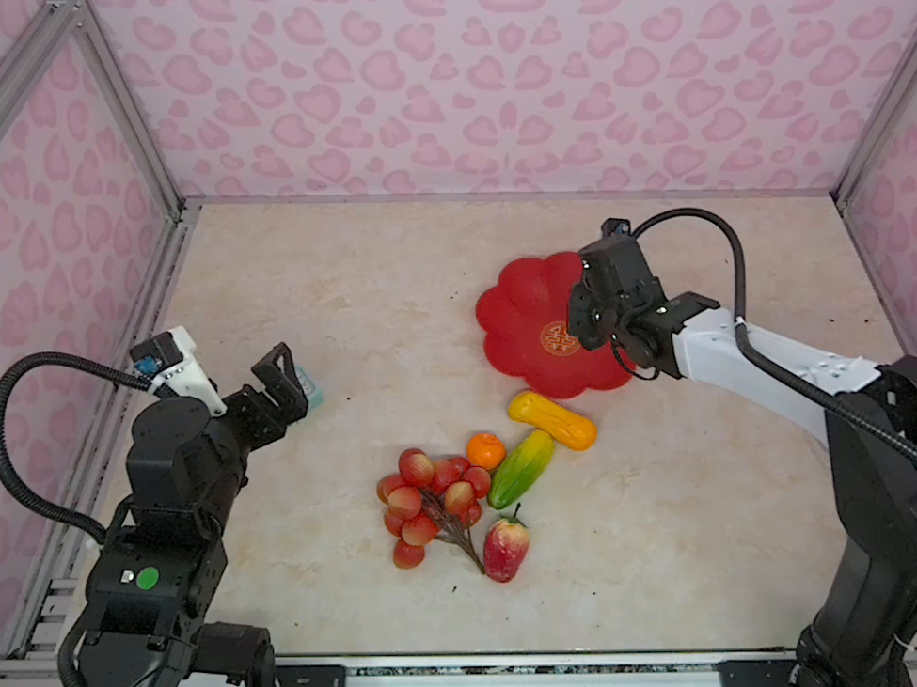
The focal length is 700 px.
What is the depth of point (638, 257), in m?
0.743
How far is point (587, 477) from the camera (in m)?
0.911
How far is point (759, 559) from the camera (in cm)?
84.8
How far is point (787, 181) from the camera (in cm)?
125.6
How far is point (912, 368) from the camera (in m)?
0.516
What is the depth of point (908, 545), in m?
0.481
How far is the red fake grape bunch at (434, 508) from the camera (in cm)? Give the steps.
Real span ≈ 11.5 cm
Edges: (387, 508), (481, 508)
Span in the image = 481 - 387 = 94 px
Distance = focal length * real span / span in the image = 700 * 11.5 / 94 = 85.6 cm
